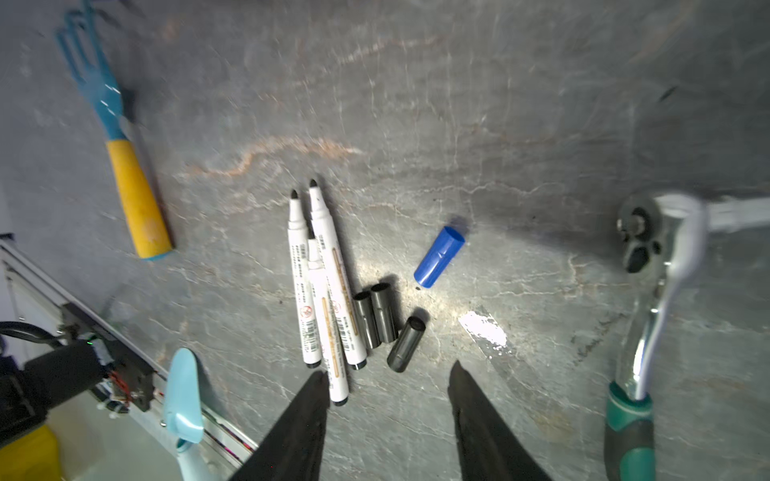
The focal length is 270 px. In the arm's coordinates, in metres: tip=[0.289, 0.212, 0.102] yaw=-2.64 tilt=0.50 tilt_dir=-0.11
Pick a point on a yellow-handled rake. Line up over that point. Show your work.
Yellow-handled rake: at (133, 187)
Going straight down, the gripper lands at: (439, 295)
Gap right in the picture ≈ -0.272 m
Gap up in the picture ≈ 0.059 m
Picture right, in the arm's axes = (cos(yaw), sin(yaw)) = (cos(-2.64), sin(-2.64)) = (-0.877, -0.481)
Picture up, in the arm's axes = (-sin(yaw), cos(yaw)) = (0.481, -0.877)
Move = gap right · picture right + gap up · picture up = -0.272 · (-0.877, -0.481) + 0.059 · (0.481, -0.877) = (0.267, 0.079) m
Target = tip + move = (0.289, 0.212) + (0.267, 0.079) = (0.556, 0.291) m
Distance to move = √(0.267² + 0.079²) = 0.278 m
Lined up to begin with (within 0.02 m)? 0.278 ≥ 0.02, so no
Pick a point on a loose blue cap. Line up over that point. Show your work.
Loose blue cap: at (439, 257)
Going straight down, the gripper lands at: (439, 295)
Gap right in the picture ≈ 0.002 m
Gap up in the picture ≈ 0.026 m
Picture right, in the arm's axes = (cos(yaw), sin(yaw)) = (cos(-2.64), sin(-2.64)) = (-0.877, -0.481)
Picture up, in the arm's axes = (-sin(yaw), cos(yaw)) = (0.481, -0.877)
Move = gap right · picture right + gap up · picture up = 0.002 · (-0.877, -0.481) + 0.026 · (0.481, -0.877) = (0.011, -0.024) m
Target = tip + move = (0.289, 0.212) + (0.011, -0.024) = (0.300, 0.188) m
Distance to move = √(0.011² + (-0.024)²) = 0.026 m
Lined up to begin with (within 0.02 m)? 0.026 ≥ 0.02, so no
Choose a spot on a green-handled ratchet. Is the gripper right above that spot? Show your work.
Green-handled ratchet: at (650, 292)
Going straight down, the gripper lands at: (439, 295)
Gap right in the picture ≈ 0.091 m
Gap up in the picture ≈ 0.023 m
Picture right, in the arm's axes = (cos(yaw), sin(yaw)) = (cos(-2.64), sin(-2.64)) = (-0.877, -0.481)
Picture up, in the arm's axes = (-sin(yaw), cos(yaw)) = (0.481, -0.877)
Move = gap right · picture right + gap up · picture up = 0.091 · (-0.877, -0.481) + 0.023 · (0.481, -0.877) = (-0.069, -0.064) m
Target = tip + move = (0.289, 0.212) + (-0.069, -0.064) = (0.220, 0.148) m
Distance to move = √((-0.069)² + (-0.064)²) = 0.094 m
Lined up (within 0.02 m)? 0.094 ≥ 0.02, so no
